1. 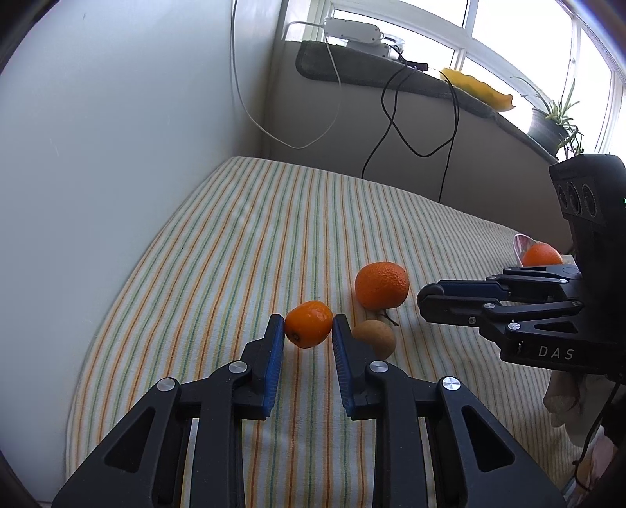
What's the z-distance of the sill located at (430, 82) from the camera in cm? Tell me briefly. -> Maybe 32.2 centimetres.
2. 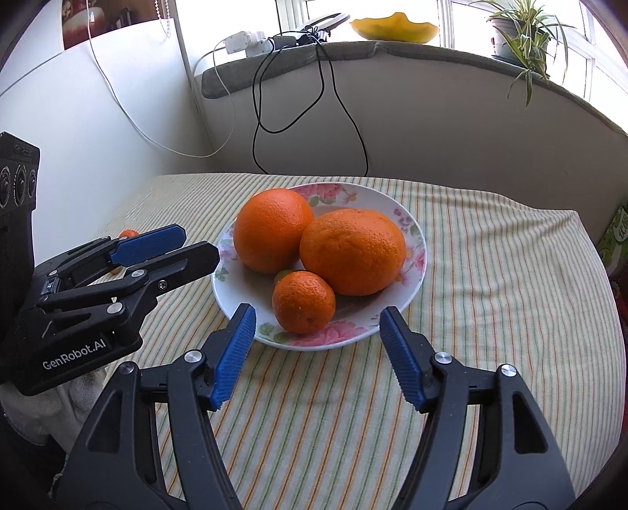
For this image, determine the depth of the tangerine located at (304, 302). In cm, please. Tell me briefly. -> 13.1 centimetres or so.
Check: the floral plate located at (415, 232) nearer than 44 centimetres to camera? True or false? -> True
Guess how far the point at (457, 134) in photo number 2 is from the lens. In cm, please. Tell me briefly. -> Around 36.3 centimetres.
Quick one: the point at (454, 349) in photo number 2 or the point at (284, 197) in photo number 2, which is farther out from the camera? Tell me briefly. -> The point at (284, 197) in photo number 2 lies farther out.
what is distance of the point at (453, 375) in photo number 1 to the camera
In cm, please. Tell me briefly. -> Somewhere near 13.0 centimetres.
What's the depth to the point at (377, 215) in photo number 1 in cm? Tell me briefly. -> Around 24.5 centimetres.
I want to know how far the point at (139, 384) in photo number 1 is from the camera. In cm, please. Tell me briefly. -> Maybe 9.5 centimetres.
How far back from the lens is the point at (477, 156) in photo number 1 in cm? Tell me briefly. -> 40.5 centimetres.
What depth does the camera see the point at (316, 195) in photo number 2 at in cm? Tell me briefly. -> Its depth is about 25.0 centimetres.
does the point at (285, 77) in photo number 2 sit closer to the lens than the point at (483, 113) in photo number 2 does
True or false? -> False
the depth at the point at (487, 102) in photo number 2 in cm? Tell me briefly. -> It's about 29.1 centimetres away.
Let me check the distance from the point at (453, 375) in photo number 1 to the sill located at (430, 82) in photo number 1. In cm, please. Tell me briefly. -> Roughly 48.1 centimetres in a straight line.
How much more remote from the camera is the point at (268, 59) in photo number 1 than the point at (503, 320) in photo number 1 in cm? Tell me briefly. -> The gap is 22.4 centimetres.
